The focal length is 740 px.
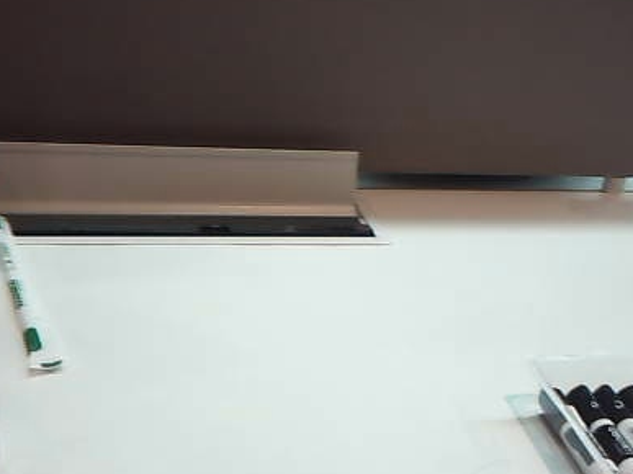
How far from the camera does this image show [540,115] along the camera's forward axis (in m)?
0.787

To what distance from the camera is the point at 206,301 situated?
54.3 cm

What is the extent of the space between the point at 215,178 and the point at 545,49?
1.178 feet

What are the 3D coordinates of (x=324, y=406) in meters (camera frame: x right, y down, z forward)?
(0.005, 0.098, 0.431)

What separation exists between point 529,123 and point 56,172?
48.2 cm

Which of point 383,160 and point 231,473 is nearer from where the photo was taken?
point 231,473

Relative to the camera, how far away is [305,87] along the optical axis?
0.735m

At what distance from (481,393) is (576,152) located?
44.8cm

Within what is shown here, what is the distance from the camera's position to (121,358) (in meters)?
0.466

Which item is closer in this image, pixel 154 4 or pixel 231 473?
pixel 231 473

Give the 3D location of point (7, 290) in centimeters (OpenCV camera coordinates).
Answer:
(-22.1, 3.8, 54.1)

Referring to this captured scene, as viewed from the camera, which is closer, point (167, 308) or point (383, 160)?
point (167, 308)

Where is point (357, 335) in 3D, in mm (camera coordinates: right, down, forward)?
(28, 68, 510)

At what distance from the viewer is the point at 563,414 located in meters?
0.406

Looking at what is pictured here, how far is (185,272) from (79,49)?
9.91 inches

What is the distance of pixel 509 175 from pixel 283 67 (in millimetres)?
281

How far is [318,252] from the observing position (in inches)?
25.07

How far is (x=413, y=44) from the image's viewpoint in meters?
0.731

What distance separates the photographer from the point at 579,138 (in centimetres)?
80.7

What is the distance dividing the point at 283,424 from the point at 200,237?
274mm

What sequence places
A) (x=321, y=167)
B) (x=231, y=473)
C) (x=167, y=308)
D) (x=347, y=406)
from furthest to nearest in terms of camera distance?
(x=321, y=167) → (x=167, y=308) → (x=347, y=406) → (x=231, y=473)

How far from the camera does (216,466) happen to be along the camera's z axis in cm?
37.7

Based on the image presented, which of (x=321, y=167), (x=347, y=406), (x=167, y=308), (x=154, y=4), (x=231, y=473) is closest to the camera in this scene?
(x=231, y=473)
